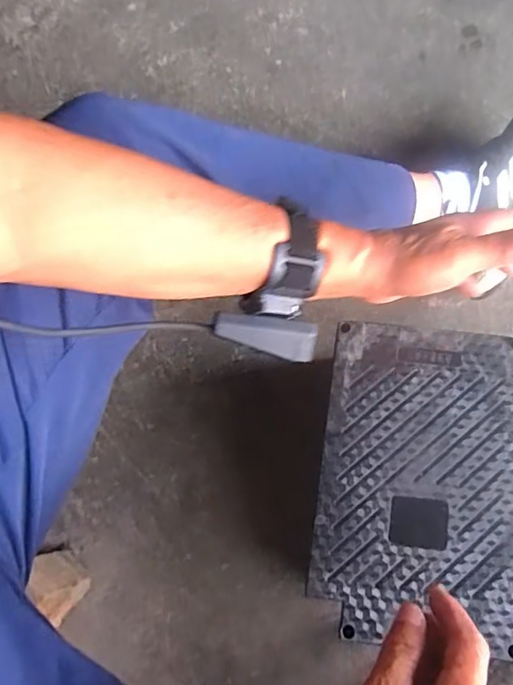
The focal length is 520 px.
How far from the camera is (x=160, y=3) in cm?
83.0

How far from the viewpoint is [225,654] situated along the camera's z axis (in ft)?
1.949

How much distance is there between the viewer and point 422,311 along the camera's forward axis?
63.7cm

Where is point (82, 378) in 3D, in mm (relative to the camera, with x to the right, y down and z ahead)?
(-135, 25, 478)

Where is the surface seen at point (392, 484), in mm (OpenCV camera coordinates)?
(123, 121, 451)

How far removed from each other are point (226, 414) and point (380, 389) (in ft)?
0.795

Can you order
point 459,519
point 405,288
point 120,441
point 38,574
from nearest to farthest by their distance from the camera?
point 405,288, point 459,519, point 38,574, point 120,441

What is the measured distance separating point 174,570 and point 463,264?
474 millimetres

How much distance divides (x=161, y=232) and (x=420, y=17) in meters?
0.681

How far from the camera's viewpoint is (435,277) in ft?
1.087

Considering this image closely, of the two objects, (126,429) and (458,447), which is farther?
(126,429)

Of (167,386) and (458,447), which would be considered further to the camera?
(167,386)

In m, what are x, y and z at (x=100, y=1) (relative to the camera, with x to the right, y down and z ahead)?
(-0.232, -0.538, 0.846)

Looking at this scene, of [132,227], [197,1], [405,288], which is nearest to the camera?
[132,227]

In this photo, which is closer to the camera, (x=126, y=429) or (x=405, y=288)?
(x=405, y=288)

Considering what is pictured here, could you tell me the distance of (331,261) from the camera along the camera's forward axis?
0.342m

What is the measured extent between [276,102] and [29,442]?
0.555m

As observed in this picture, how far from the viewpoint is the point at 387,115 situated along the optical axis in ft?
2.303

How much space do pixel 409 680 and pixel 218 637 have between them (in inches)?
13.36

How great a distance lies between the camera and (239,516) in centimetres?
62.3

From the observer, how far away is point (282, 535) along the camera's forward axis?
1.980 feet

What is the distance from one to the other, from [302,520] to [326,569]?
155mm

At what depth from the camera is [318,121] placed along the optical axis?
0.729 m
